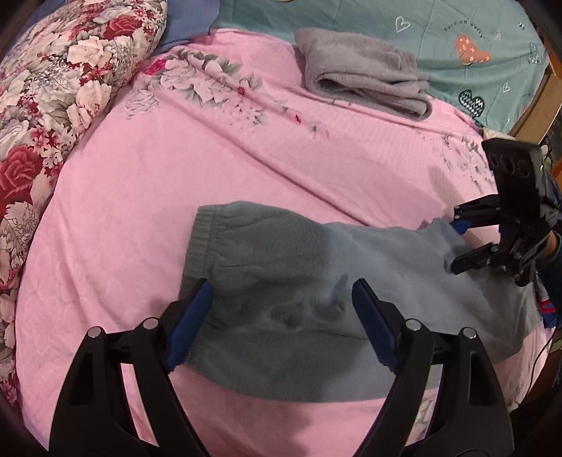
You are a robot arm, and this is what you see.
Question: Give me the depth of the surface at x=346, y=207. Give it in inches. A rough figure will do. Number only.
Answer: 8

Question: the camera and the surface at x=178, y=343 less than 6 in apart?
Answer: yes

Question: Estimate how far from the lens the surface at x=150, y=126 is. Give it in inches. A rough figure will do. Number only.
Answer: 8

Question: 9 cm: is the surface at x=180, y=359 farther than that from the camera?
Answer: no

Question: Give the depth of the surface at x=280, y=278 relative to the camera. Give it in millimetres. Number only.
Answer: 124

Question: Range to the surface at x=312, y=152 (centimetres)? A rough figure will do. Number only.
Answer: 22

